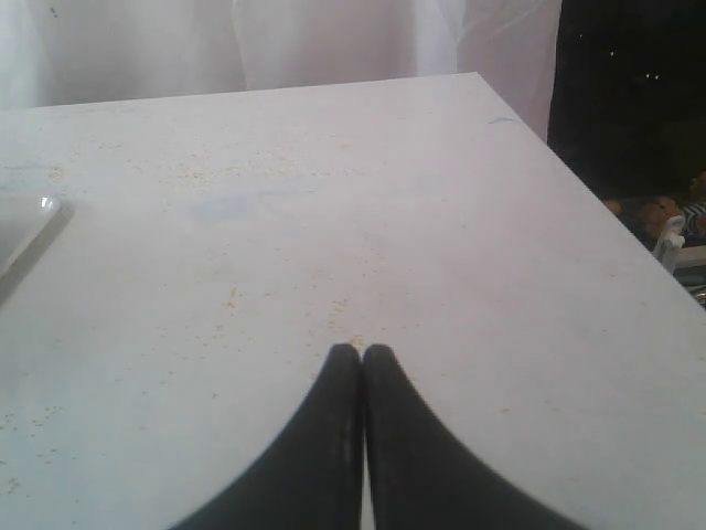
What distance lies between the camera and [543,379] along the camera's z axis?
0.307 metres

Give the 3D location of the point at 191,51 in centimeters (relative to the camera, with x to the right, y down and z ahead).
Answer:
(-19.9, -23.7, 68.0)

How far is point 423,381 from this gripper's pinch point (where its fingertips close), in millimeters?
197

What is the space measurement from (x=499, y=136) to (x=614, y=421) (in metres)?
0.338

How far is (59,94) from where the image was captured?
27.74 inches

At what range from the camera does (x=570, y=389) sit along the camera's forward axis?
30.0 cm

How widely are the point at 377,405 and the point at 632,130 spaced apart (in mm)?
1665

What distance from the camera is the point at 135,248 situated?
42.2 centimetres

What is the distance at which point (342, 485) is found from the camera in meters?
0.069

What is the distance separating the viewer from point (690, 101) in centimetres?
148.9

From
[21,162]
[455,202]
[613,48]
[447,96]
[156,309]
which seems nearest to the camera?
[156,309]

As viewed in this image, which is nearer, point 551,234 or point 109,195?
point 551,234

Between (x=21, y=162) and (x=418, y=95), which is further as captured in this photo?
(x=418, y=95)

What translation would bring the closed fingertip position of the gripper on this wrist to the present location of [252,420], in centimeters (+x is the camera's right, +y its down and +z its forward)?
(-5.5, 6.2, 17.3)

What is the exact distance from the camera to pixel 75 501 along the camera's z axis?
26.0 centimetres

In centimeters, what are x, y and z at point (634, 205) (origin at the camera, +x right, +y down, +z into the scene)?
(74.2, -9.5, 143.7)

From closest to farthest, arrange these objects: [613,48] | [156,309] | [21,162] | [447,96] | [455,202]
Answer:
[156,309] → [455,202] → [21,162] → [447,96] → [613,48]

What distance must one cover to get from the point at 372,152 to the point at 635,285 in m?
0.268

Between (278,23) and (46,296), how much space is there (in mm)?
437

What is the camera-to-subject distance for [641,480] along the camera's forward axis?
0.257 m

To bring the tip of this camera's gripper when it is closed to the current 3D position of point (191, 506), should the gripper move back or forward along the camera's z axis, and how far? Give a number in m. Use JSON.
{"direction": "forward", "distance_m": 0.136}

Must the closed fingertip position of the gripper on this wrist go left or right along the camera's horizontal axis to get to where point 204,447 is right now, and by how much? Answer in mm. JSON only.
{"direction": "left", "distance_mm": 77}

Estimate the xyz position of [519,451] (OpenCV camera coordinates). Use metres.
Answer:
(0.083, 0.104, 0.272)

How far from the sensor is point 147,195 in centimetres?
48.6

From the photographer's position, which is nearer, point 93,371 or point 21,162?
point 93,371

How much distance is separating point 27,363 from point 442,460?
0.334 meters

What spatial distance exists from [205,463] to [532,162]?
383 mm
